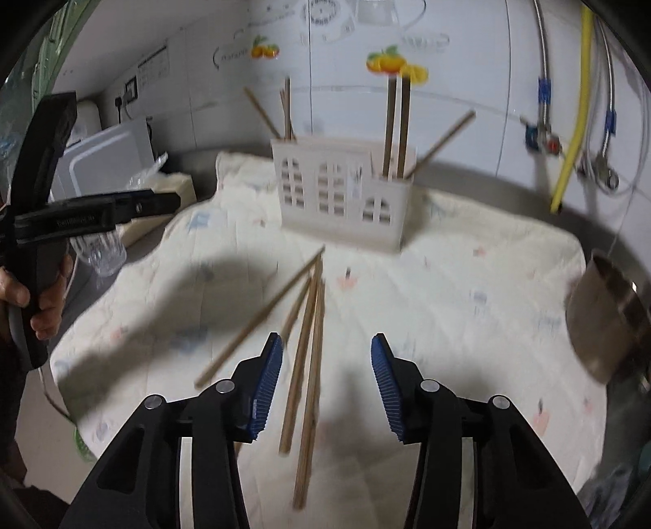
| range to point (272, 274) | 30.9cm |
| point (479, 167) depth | 32.3cm |
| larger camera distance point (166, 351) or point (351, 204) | point (351, 204) |
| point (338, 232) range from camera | 34.5cm |
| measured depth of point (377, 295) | 27.8cm |
